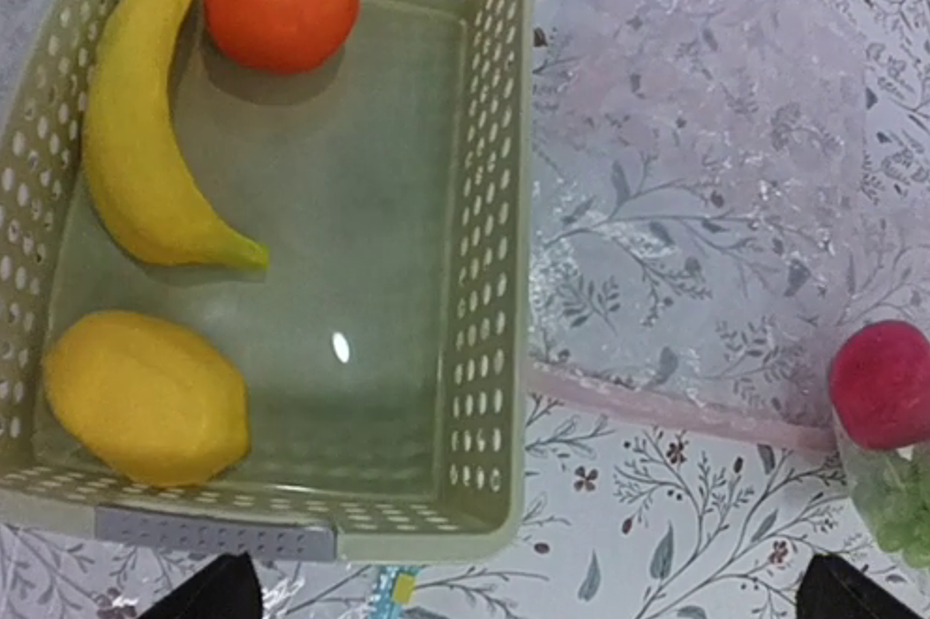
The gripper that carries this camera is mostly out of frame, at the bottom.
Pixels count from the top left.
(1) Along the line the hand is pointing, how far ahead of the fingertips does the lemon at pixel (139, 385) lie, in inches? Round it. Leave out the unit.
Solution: 4
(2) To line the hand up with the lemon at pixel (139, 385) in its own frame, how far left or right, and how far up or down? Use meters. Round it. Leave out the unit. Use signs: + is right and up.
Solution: [-0.14, -0.03]
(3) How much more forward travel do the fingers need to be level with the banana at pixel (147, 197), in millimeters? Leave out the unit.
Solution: 139
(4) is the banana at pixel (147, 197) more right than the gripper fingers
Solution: no
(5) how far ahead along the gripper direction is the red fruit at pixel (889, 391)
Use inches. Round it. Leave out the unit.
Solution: 7
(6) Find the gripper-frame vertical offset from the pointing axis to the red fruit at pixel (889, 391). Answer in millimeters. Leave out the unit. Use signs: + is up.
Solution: -103
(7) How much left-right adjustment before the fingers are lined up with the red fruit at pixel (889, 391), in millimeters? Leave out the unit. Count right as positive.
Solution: 198
